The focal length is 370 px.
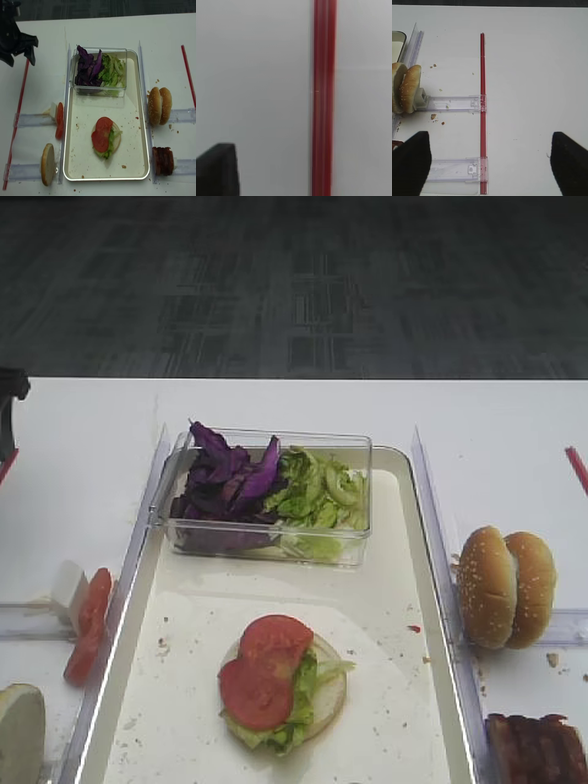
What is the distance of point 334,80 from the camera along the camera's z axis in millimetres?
188

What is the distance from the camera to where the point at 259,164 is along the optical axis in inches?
8.20

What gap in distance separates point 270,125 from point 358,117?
47mm

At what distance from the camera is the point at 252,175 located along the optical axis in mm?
211

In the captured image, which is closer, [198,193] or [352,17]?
[198,193]

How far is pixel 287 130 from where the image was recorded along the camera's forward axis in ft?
0.656

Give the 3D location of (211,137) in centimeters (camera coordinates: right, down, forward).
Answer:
(-4.3, 2.0, 20.5)

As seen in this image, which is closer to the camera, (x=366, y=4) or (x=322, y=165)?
(x=366, y=4)

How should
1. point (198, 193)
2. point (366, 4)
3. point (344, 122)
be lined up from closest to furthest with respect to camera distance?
point (198, 193)
point (366, 4)
point (344, 122)

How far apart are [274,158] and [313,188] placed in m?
0.028

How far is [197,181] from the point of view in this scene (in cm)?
9.6

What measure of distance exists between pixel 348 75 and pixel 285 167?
62 mm

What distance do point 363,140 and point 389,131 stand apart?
1.5 cm

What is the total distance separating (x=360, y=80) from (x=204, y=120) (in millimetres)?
84

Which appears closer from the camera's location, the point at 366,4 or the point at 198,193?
the point at 198,193

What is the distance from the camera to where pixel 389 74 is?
0.604 feet

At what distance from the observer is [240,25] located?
0.184m

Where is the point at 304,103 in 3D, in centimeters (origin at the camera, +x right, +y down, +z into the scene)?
(0.6, 0.3, 19.4)

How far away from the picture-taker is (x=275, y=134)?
202 millimetres

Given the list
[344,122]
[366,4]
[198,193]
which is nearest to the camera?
[198,193]

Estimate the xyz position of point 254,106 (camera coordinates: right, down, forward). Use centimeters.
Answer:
(-2.0, 0.4, 19.7)

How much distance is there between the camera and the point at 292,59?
0.613 feet

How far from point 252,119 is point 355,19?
0.074 m
